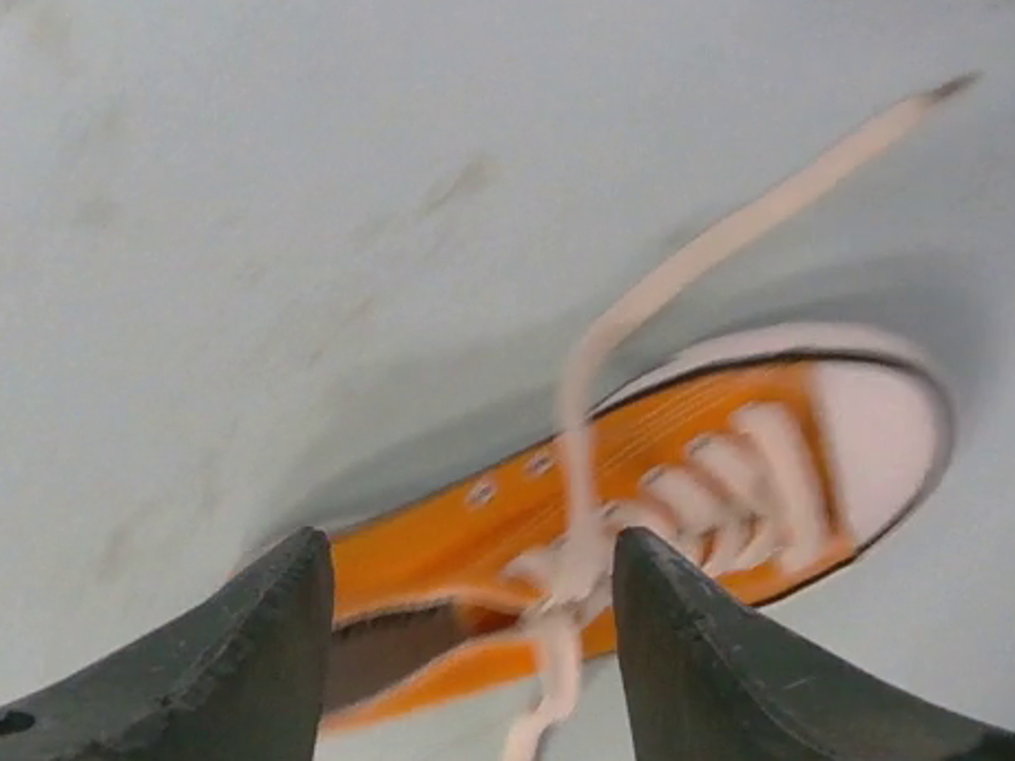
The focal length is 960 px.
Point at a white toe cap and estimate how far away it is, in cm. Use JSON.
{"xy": [876, 401], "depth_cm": 28.8}
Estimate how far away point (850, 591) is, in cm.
34.2
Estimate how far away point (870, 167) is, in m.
0.322
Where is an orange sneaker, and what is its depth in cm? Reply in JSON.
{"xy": [772, 445], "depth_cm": 27.5}
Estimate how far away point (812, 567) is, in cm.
30.3
